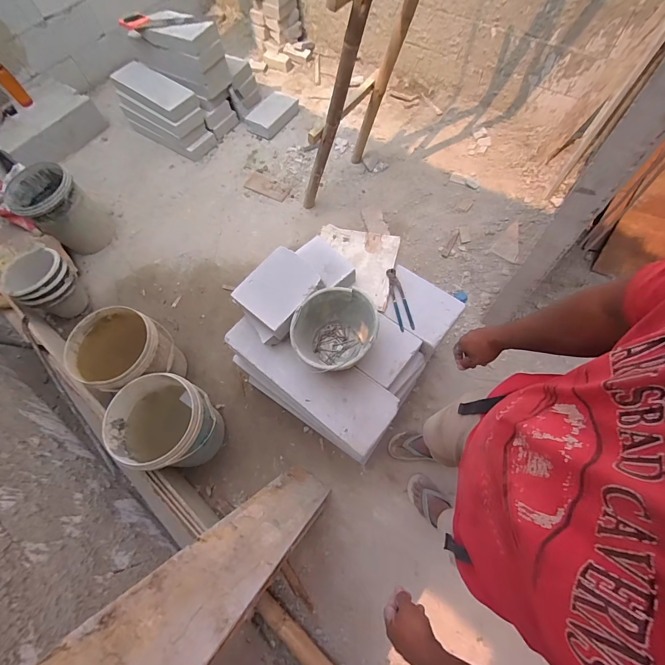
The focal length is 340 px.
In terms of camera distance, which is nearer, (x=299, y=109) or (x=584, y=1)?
(x=584, y=1)

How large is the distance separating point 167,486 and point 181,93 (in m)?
2.041

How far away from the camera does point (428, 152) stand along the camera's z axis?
2.021 meters

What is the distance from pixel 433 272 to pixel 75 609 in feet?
5.503

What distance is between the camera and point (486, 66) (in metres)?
2.028

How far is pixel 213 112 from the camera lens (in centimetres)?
210.2

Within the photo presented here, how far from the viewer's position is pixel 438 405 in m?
1.421

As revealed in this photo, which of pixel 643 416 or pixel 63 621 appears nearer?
pixel 643 416

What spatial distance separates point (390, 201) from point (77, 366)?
1.627m

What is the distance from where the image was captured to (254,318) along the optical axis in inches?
42.07

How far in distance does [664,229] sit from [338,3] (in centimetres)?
162.3

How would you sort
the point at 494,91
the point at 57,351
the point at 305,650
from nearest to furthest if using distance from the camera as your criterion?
the point at 305,650 < the point at 57,351 < the point at 494,91

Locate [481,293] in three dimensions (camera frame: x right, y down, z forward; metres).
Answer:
(0.704, -0.182, 1.624)

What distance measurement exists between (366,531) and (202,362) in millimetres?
944

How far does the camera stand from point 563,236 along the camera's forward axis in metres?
0.997

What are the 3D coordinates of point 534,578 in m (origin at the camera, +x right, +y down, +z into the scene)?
(0.172, 0.210, 0.294)

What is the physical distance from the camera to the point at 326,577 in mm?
1223

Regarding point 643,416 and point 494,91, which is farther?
point 494,91

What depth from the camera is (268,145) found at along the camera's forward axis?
216.1cm

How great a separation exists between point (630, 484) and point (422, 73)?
262.9 cm

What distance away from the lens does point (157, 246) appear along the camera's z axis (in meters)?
1.894

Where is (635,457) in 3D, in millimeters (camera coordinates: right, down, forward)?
(218, 90, 247)

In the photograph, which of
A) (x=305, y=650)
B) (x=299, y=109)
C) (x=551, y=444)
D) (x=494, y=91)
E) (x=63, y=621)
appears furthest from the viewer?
(x=299, y=109)
